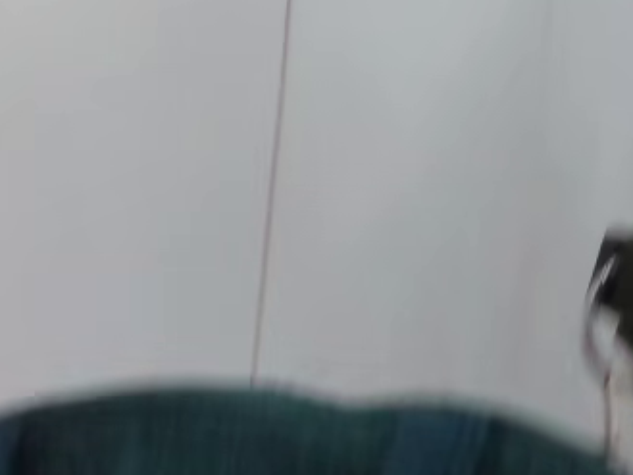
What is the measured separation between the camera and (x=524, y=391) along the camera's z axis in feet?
3.266

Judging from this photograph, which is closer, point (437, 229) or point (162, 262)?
point (162, 262)

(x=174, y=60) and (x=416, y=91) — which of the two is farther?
(x=416, y=91)

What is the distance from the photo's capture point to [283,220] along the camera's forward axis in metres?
0.712

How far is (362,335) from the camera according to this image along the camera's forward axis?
78.6cm

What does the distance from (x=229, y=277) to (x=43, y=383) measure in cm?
14.2

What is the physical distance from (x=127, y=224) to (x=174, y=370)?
86mm

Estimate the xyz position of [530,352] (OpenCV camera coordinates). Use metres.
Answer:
(0.185, 0.100, 1.004)

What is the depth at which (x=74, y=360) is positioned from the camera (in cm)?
57.7

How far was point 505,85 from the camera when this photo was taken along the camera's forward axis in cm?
95.3

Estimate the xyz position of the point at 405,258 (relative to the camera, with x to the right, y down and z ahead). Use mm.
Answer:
(63, 15, 830)

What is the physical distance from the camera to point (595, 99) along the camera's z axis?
1.109 metres

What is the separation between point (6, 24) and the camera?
540 mm

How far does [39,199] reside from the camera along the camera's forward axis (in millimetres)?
556

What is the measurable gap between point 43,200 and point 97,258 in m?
0.044

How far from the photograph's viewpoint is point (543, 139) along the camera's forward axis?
1016 mm

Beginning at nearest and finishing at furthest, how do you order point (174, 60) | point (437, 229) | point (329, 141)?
1. point (174, 60)
2. point (329, 141)
3. point (437, 229)

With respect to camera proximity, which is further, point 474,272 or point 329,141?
point 474,272

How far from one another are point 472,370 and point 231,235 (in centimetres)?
31.8

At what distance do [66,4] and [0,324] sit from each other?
0.154 metres

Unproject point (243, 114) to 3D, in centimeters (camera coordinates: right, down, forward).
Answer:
(-4.2, -7.1, 67.9)

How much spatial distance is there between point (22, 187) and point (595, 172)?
69.4 cm

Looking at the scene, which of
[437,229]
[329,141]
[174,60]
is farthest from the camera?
[437,229]
